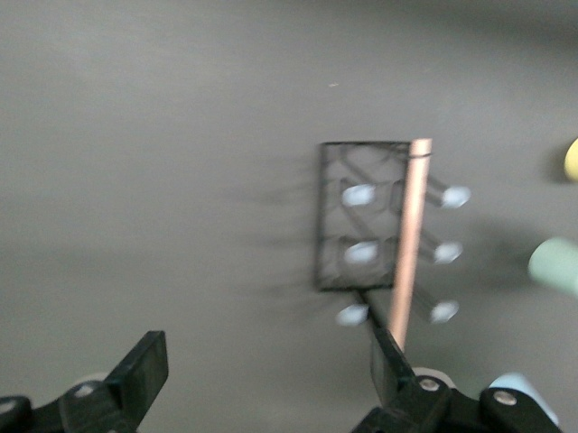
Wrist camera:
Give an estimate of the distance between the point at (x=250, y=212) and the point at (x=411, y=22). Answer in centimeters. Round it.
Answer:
34 centimetres
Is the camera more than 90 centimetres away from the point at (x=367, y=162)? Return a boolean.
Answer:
false
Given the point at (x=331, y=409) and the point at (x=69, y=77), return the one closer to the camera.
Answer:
the point at (x=69, y=77)
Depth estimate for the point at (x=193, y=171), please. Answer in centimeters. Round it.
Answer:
49 centimetres
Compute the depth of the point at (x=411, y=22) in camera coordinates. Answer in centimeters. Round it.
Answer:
46 centimetres
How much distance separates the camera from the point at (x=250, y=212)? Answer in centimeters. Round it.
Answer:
51 centimetres
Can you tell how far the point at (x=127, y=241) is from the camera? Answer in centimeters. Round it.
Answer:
51 centimetres
